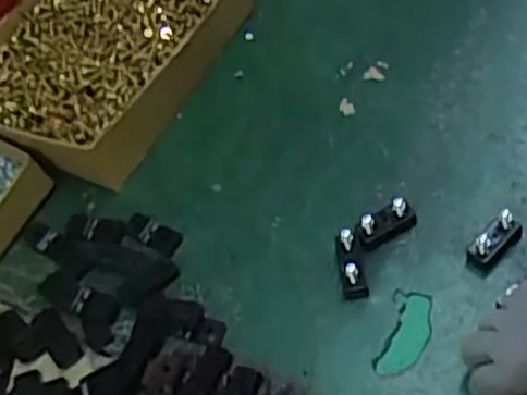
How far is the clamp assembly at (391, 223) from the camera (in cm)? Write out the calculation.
Opposite edges: (359, 242), (415, 211)
Physical size: about 5.2 cm
Size in the image = sqrt((415 - 359)^2 + (242 - 211)^2) = 64 px
Focal length: about 760 px
Depth = focal length * physical size / size in the image = 760 * 5.2 / 64 = 61.8 cm
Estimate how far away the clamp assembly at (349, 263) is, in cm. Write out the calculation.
Opposite edges: (343, 226), (357, 299)
Physical size: about 5.9 cm
Size in the image = sqrt((357 - 343)^2 + (299 - 226)^2) = 74 px
Depth = focal length * physical size / size in the image = 760 * 5.9 / 74 = 60.6 cm
